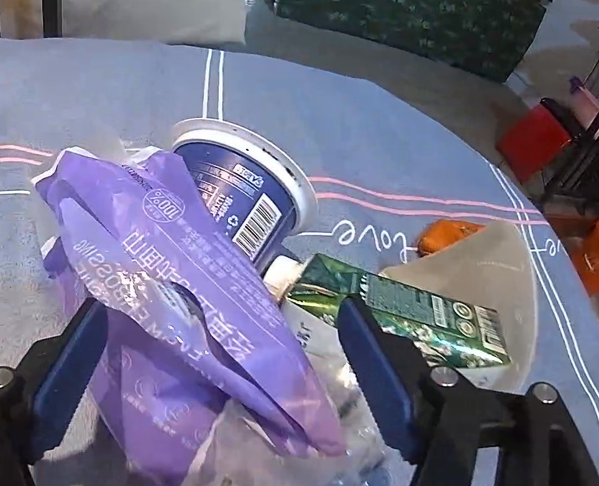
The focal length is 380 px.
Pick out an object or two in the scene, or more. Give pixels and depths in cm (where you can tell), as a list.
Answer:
- blue cup (242, 194): 16.7 cm
- orange scrap (450, 234)
- purple wrapper (186, 318): 11.1 cm
- green carton (409, 312): 17.1 cm

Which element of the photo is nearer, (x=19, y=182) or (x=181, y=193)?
(x=181, y=193)

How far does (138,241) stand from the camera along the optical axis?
11.7cm

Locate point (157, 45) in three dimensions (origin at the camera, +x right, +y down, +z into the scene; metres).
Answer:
(-0.148, -0.215, 0.354)

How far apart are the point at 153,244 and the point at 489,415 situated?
0.108 m

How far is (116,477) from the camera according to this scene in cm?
12.8

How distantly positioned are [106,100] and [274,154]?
0.195 metres

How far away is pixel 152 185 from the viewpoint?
12.8 centimetres

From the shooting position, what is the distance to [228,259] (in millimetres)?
123

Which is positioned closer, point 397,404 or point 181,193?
point 397,404

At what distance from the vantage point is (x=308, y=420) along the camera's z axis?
0.108 metres

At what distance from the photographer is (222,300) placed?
11.4 centimetres

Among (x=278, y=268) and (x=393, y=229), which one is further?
(x=393, y=229)

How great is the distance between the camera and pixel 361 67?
1.668 metres

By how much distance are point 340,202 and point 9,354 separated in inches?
9.26

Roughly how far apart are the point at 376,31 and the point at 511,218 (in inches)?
78.49

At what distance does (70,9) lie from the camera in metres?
0.792

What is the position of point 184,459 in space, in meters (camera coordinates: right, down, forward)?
(-0.038, 0.082, 0.122)
